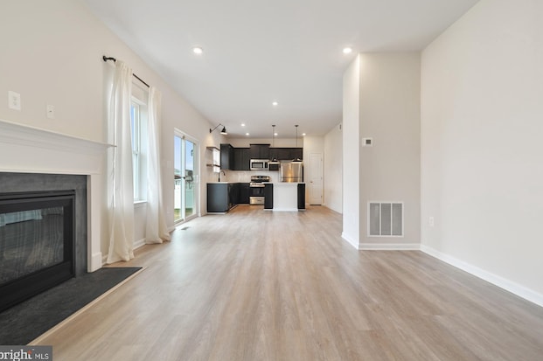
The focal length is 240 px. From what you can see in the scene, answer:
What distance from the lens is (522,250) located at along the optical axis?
1.98 meters

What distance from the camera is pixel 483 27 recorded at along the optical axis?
7.67 feet

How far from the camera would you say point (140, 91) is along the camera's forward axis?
11.5 ft

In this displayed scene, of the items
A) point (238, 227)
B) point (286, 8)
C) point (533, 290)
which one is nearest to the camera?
point (533, 290)

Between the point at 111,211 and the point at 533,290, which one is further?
the point at 111,211

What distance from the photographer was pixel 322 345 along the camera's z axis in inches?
53.9

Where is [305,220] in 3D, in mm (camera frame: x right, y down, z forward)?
(842, 993, 5821)

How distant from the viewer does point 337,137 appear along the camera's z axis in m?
7.85

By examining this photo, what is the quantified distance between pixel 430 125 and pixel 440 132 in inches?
8.7

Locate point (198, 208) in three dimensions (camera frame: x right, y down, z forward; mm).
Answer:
(-2001, 771, 6500)

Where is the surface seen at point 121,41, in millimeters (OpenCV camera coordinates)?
(-1929, -1783, 3013)

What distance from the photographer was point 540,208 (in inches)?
72.7

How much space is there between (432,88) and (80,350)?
4.22 m

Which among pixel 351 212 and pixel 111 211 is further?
pixel 351 212

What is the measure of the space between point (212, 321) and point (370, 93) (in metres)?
3.34

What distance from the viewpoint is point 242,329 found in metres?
1.53

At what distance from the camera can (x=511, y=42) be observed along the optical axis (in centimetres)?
207

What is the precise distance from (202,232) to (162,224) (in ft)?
2.75

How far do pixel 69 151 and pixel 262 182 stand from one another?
7.43 meters

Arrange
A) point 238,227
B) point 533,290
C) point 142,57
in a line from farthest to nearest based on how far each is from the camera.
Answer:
point 238,227 > point 142,57 > point 533,290

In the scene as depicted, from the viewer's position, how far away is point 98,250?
8.41 ft

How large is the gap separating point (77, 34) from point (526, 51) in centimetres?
409

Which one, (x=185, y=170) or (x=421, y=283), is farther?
(x=185, y=170)
